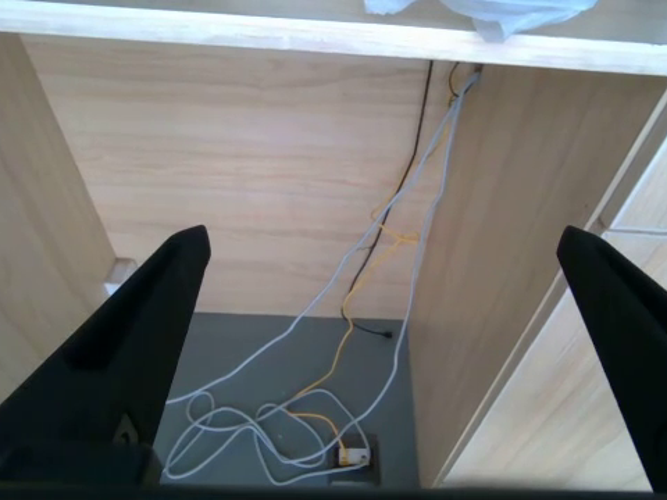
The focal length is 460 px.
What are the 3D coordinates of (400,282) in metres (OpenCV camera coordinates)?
(0.165, 0.083, 1.134)

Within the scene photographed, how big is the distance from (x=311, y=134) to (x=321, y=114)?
43 mm

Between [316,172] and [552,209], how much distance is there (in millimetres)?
540

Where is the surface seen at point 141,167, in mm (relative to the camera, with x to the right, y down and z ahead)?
(-376, -160, 948)

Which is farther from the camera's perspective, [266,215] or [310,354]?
[310,354]

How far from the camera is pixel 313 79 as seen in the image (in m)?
0.796

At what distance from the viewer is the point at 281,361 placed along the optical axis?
1.163m

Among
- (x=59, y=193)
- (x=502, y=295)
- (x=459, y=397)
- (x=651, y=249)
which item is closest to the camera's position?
(x=651, y=249)

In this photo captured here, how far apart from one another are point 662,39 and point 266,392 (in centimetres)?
102.5

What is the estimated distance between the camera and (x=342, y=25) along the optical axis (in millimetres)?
261

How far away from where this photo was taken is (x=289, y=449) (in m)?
1.031

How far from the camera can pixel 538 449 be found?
2.220ft

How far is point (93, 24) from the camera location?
27.0cm

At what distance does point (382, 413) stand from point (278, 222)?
19.55 inches

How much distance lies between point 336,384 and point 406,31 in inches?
38.11

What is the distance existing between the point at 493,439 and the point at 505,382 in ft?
0.516

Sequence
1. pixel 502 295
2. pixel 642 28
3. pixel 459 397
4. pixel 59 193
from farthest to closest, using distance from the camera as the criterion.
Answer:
1. pixel 59 193
2. pixel 459 397
3. pixel 502 295
4. pixel 642 28

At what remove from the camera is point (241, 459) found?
1022mm

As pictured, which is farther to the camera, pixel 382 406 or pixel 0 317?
pixel 382 406

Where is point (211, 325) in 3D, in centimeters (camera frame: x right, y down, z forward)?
(-31.3, 20.0, 123.3)

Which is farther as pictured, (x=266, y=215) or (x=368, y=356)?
(x=368, y=356)

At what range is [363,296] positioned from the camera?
3.869 ft

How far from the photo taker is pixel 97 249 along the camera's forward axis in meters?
1.037
